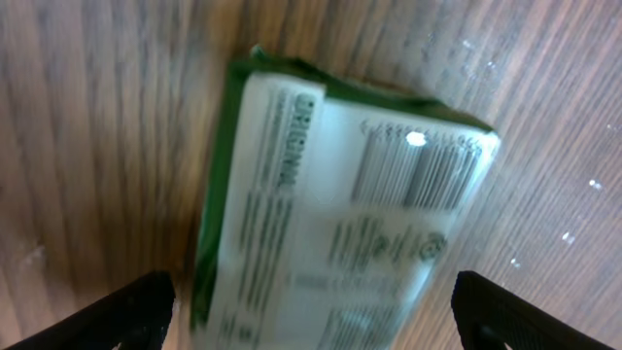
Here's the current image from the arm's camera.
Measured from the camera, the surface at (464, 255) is 111 mm away.
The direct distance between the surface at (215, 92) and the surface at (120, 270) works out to 64 mm.
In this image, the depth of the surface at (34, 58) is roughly 70 mm.
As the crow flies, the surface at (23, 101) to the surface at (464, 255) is 136 mm.
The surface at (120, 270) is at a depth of 97 mm.
